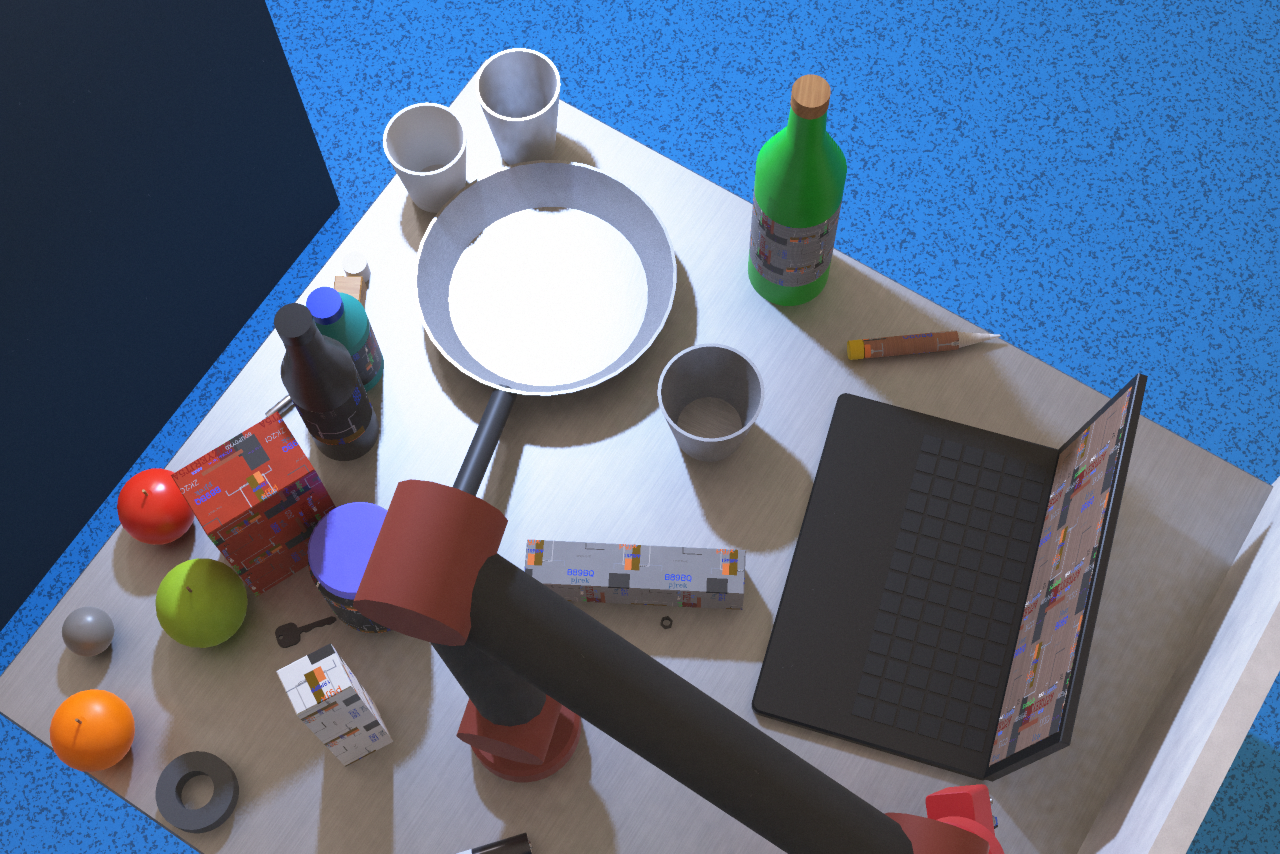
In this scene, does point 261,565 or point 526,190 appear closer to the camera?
point 261,565

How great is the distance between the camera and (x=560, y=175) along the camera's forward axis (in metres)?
1.609

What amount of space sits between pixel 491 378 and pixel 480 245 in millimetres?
150

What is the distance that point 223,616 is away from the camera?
1.431 metres

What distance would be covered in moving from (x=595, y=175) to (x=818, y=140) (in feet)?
0.970

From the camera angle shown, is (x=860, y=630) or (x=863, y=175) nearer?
(x=860, y=630)

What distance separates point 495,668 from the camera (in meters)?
1.178

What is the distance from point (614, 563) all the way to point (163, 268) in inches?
33.28

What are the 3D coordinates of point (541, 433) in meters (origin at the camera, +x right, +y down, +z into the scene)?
(-0.089, 0.006, 1.548)

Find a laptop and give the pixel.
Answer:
[948,585]

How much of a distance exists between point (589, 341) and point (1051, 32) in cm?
116.2

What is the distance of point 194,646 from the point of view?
56.90 inches

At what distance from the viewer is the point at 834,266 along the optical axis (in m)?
1.605

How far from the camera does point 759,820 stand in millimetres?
1065

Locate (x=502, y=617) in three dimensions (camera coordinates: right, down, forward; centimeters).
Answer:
(-8.2, 11.4, 102.4)

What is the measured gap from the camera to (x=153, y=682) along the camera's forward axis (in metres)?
1.469

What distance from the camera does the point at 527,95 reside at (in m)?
1.631

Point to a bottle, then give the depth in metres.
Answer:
(797, 201), 1.414 metres

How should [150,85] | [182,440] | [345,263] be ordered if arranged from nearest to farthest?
[345,263]
[150,85]
[182,440]
